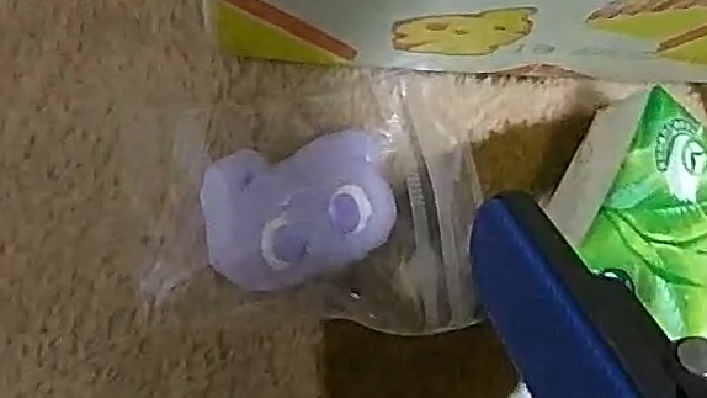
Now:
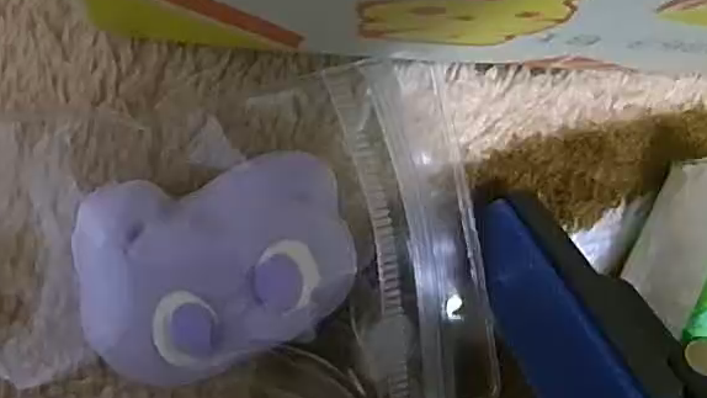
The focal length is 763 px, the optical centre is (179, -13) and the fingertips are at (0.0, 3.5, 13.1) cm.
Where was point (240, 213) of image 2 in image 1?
[318, 168]
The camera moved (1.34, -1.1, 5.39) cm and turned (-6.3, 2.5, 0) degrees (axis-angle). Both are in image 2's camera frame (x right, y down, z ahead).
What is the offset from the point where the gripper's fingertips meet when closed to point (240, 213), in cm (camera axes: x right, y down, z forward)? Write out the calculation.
Match in image 1: (318, 168)
Lens distortion: small
With the camera's turn undone = (318, 168) rotated by (6.3, -2.5, 0) degrees = (281, 80)
Parallax in y = 80 − 213 = -133 px
Pixels from centre = 80 − (-13) = 93 px
Depth = (focal length × move down − pixels from centre × move ahead) / parallax = (763 × (-1.1) − 93 × 5.39) / (-133) = (-839.3 − 501.27) / (-133) = -1340.57 / (-133) = 10.1 cm
Right of the camera = (x − centre x) × depth / focal length = (240 − 179) × 10.1 / 763 = 0.8 cm
Down from the camera = (y − centre y) × depth / focal length = (213 − (-13)) × 10.1 / 763 = 3.0 cm
From the fingertips = (right, down, depth) − fingertips = (0.8, 3.0, 10.1) − (0.0, 3.5, 13.1) = (0.8, -0.5, -3.0) cm
Would the fingertips close on that exact spot? maybe
